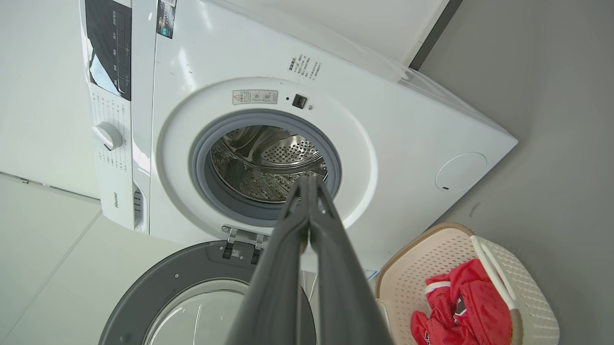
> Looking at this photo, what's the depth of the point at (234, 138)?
91.9 centimetres
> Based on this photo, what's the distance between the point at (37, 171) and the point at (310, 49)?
164.5 centimetres
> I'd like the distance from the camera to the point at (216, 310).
54.8 centimetres
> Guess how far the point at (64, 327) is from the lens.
84.9 centimetres
